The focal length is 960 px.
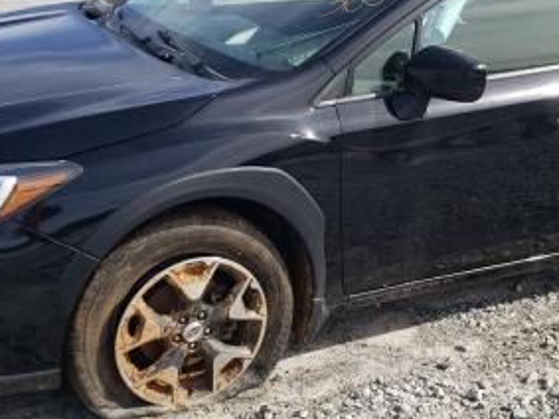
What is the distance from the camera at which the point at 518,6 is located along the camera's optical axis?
12.7 ft

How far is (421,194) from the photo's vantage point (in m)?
3.67

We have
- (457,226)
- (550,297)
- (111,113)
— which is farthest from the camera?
(550,297)

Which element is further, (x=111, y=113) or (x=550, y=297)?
(x=550, y=297)

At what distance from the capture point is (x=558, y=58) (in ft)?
12.9

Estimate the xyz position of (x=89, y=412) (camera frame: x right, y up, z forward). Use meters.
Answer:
(-0.67, -0.72, 3.47)

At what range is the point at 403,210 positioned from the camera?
3.66 m

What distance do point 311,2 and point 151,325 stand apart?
1.46 meters

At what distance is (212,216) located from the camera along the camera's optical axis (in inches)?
132

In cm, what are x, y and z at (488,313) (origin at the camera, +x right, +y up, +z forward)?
(97, -48, 441)

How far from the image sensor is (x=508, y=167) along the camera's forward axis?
384 cm

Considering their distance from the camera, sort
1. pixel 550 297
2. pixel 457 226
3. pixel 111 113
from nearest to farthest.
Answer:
pixel 111 113 → pixel 457 226 → pixel 550 297

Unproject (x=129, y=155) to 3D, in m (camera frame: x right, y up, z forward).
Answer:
(-0.48, 0.18, 3.14)

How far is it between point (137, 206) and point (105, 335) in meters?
0.47

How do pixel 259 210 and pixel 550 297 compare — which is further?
pixel 550 297

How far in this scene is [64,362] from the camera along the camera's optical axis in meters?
3.27

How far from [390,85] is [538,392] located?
4.37 feet

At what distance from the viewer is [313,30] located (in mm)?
3690

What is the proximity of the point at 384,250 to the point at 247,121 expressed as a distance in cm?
78

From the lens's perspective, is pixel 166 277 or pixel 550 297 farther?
pixel 550 297

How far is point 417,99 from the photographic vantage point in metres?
3.56

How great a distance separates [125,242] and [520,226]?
1707 mm

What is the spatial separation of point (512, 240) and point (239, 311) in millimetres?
1265
